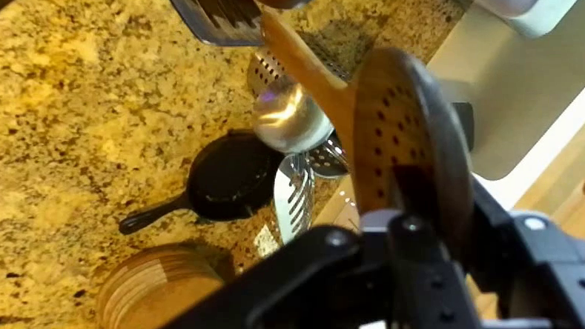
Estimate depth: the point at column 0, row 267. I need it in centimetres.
Approx. 76.3 centimetres
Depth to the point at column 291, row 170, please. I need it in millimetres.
Approx. 557 millimetres
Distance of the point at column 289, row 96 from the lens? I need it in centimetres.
Approx. 53.0 centimetres
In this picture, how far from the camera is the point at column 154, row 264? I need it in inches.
Approx. 32.9 inches
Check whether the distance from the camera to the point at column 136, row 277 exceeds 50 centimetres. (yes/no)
Yes
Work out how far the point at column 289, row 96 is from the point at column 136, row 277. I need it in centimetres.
Approx. 43.5 centimetres
